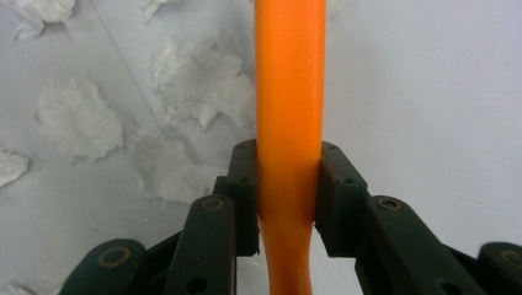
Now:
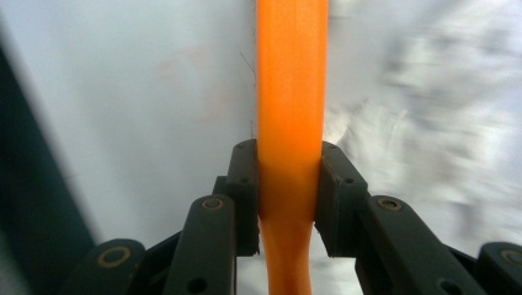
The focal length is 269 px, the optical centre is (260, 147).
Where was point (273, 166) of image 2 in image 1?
moved
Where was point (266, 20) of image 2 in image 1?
moved
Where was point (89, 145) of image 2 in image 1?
out of view
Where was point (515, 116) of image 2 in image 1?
hidden
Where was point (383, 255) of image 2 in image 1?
on the gripper
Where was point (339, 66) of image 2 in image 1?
[109, 89]
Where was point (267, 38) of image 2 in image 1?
moved
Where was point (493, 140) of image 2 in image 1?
hidden
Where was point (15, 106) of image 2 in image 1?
out of view
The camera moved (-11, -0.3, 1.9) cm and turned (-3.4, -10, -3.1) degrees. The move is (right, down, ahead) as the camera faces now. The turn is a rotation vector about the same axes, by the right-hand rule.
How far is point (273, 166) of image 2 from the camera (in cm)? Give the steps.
Match in image 1: it moved, so can't triangulate
Estimated depth ≈ 8.9 cm
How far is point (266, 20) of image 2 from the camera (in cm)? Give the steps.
Match in image 1: it moved, so can't triangulate
Estimated depth ≈ 8.0 cm
